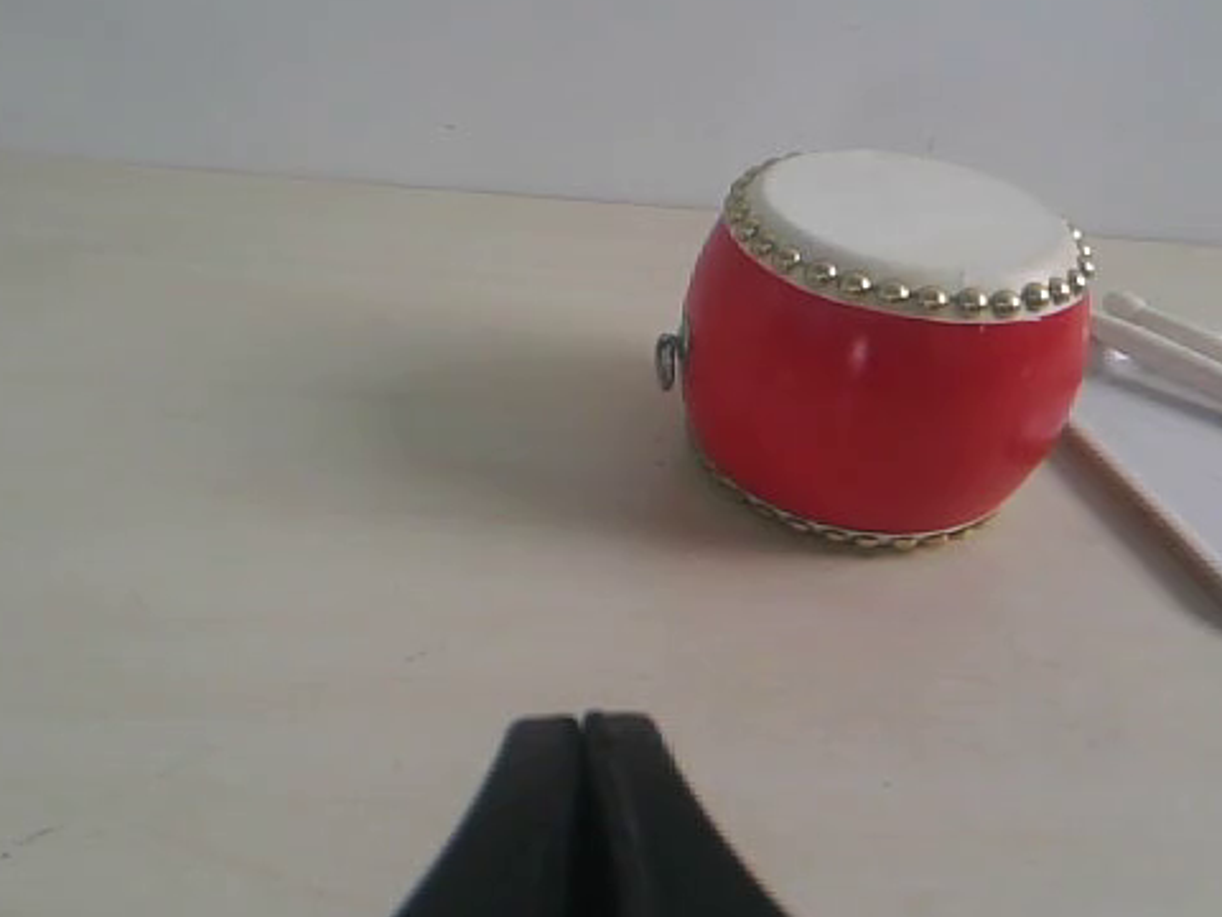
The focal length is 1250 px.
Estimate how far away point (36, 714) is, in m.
0.346
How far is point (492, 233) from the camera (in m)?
0.630
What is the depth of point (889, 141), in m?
0.656
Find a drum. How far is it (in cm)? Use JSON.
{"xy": [874, 357], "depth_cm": 38.5}
